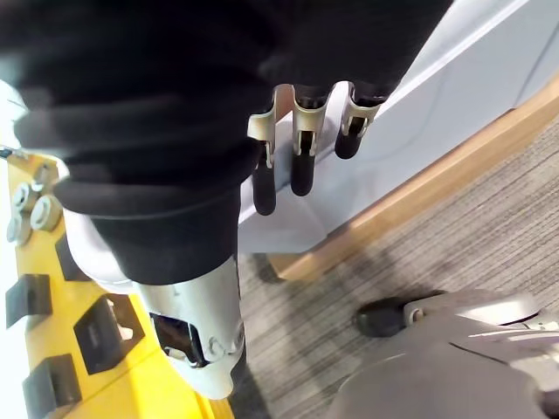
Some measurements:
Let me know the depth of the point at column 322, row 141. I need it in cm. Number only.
15.2
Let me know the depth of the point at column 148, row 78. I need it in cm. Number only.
4.2
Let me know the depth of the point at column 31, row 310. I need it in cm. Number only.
59.1
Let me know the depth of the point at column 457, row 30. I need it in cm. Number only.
13.8
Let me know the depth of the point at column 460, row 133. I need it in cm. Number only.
30.6
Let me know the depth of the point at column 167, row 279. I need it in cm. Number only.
7.0
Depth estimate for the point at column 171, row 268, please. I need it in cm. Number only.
6.8
